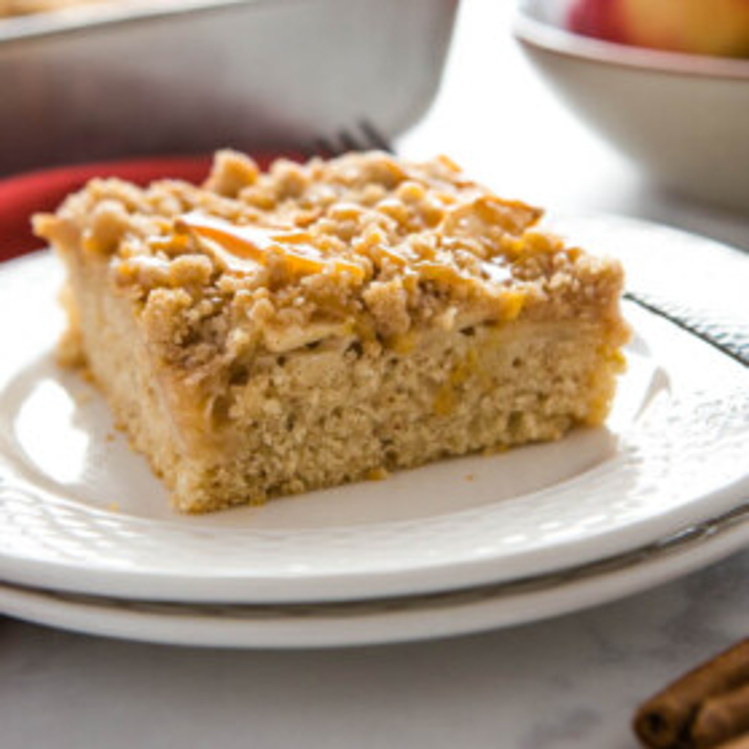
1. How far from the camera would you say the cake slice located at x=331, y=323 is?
Looks like 36.0 cm.
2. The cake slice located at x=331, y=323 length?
About 8.8 cm, I think.
